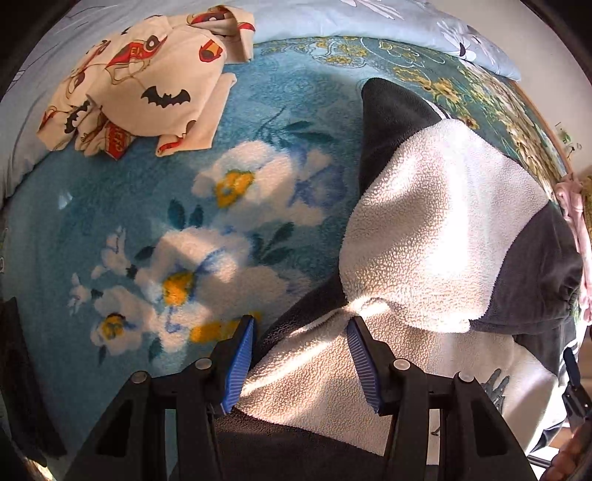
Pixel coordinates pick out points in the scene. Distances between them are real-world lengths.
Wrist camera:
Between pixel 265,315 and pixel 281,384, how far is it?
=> 4.4 cm
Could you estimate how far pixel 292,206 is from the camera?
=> 15.1 cm
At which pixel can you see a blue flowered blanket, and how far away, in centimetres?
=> 147,229, 13.7 cm
